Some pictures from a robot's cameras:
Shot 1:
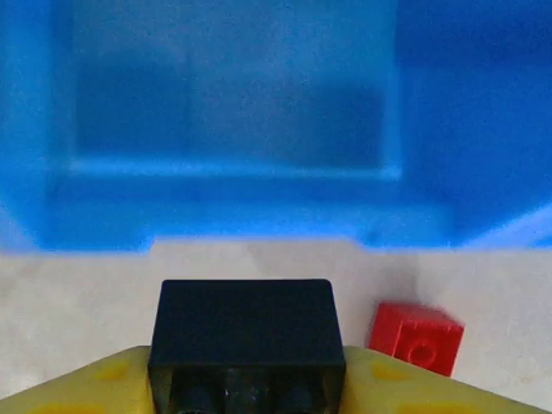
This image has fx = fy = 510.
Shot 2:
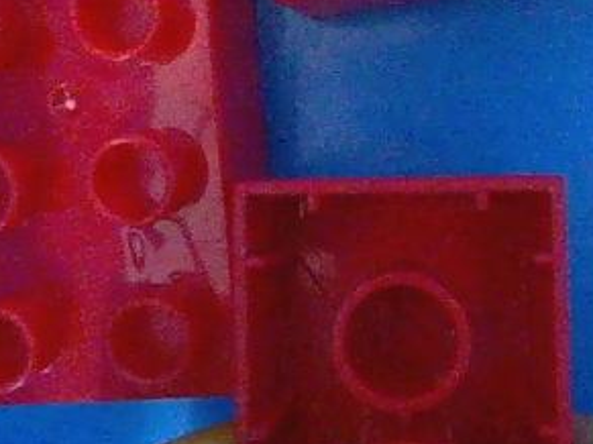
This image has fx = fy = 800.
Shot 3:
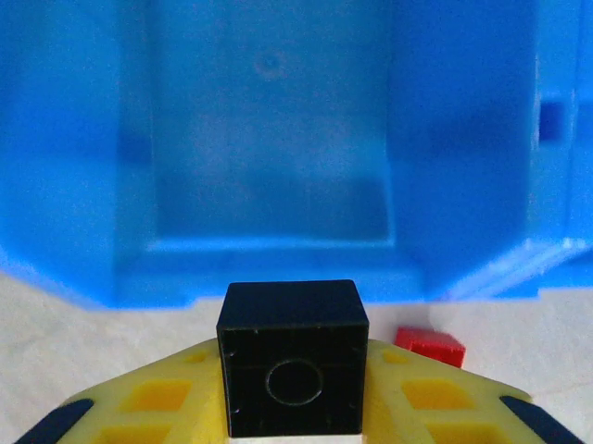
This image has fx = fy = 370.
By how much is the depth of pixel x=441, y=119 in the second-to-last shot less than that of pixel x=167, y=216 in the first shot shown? 0.046 m
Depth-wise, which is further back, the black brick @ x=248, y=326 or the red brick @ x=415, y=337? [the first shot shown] the red brick
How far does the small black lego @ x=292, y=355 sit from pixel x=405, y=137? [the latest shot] about 0.138 m
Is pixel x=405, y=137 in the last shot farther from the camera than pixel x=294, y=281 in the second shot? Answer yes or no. yes
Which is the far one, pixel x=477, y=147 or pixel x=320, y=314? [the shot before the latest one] pixel x=477, y=147
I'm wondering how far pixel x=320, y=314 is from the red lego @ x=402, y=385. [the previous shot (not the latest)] about 0.011 m
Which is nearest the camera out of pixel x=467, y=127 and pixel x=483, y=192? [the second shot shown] pixel x=483, y=192
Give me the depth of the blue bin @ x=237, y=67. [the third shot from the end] about 0.194 m
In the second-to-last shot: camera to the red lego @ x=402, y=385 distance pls about 0.071 m
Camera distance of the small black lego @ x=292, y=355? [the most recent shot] about 0.078 m
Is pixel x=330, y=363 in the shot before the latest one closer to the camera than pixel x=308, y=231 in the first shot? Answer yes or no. yes
